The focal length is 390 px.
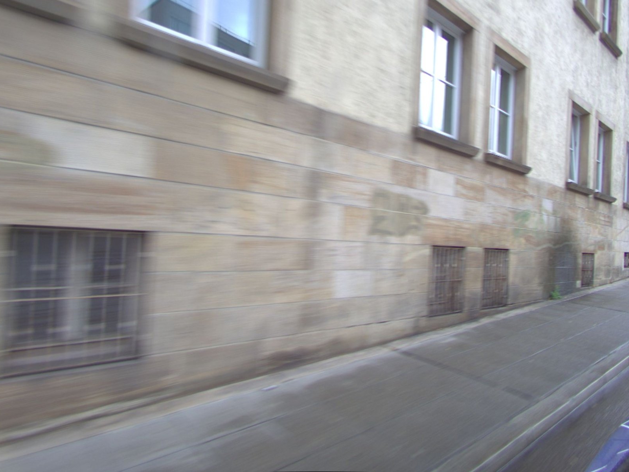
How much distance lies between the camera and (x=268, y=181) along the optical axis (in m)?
3.65

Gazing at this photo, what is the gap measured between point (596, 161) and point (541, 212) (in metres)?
3.34

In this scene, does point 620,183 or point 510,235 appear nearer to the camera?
point 510,235

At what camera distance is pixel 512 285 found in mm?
6704

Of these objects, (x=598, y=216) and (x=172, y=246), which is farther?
(x=598, y=216)

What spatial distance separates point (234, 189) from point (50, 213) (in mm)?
1357

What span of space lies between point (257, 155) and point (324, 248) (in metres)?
1.16

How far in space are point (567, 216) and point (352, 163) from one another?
6345 mm

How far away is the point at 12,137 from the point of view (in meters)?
2.47

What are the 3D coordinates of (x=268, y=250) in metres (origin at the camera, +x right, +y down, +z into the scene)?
(-0.43, 0.13, 3.66)

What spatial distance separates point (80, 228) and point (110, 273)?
1.30ft

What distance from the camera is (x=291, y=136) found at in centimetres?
381

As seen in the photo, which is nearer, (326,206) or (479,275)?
(326,206)

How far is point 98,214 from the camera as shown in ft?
9.17

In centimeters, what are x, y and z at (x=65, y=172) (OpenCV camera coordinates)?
(-169, -42, 267)

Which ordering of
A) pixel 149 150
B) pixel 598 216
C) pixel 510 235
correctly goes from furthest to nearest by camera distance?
pixel 598 216, pixel 510 235, pixel 149 150

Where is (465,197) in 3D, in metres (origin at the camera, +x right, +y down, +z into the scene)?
(2.24, -0.55, 5.75)

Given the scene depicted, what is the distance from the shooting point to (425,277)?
204 inches

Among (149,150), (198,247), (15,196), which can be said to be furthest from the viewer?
(198,247)

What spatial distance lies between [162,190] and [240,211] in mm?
687

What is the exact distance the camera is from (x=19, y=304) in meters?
6.61

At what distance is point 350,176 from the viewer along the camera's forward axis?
4.29m

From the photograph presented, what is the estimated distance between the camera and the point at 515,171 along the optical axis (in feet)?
22.1
